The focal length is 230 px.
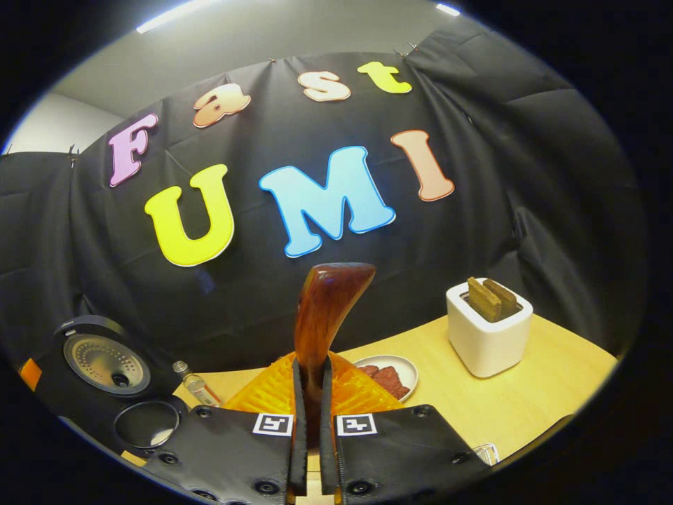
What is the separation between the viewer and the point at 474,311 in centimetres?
37.3

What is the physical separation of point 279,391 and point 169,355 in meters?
0.905

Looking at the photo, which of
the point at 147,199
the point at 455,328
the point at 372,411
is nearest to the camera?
the point at 372,411

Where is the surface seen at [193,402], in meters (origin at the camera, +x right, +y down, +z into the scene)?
(-0.427, 0.534, 0.424)

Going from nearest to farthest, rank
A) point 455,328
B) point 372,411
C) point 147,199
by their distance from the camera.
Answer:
1. point 372,411
2. point 455,328
3. point 147,199

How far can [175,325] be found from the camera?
2.006ft

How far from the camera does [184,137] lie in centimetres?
59.6

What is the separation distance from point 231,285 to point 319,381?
64.3cm

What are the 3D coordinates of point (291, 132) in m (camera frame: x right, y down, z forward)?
(-0.143, -0.476, 0.659)

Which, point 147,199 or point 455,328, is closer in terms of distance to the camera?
point 455,328

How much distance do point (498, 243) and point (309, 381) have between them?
971 mm

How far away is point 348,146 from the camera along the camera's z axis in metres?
0.690

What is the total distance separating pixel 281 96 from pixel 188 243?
0.713 m

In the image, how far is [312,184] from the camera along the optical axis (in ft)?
2.230

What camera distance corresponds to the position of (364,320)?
731 mm

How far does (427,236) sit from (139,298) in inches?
43.21

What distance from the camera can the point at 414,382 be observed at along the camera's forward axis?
393 millimetres

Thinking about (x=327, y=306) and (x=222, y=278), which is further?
(x=222, y=278)

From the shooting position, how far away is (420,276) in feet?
2.466

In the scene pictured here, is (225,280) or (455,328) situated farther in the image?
(225,280)

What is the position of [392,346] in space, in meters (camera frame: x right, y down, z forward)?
(0.172, 0.309, 0.589)

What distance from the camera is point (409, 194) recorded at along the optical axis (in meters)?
0.726

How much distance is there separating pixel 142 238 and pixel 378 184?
34.10 inches
